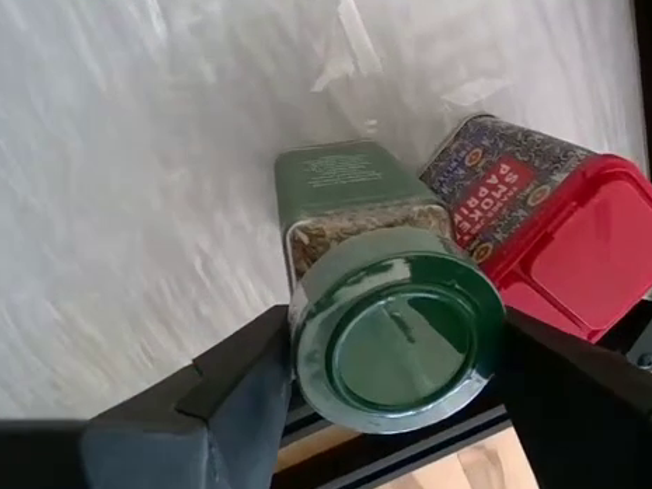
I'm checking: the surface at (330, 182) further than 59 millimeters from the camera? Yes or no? yes
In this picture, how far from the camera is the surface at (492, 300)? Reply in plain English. That's 90 millimeters.
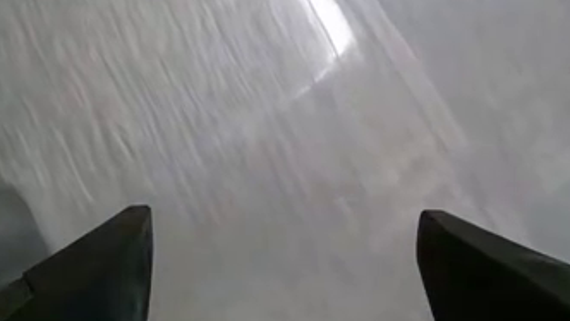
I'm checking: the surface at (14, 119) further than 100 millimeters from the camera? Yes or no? yes
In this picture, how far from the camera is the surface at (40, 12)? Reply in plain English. That's 248 millimeters.
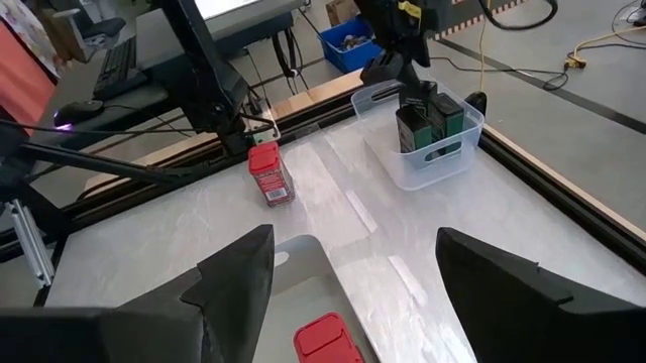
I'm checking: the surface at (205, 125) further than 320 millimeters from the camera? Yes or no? yes
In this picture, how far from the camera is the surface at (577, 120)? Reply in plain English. That's 1731 millimeters.
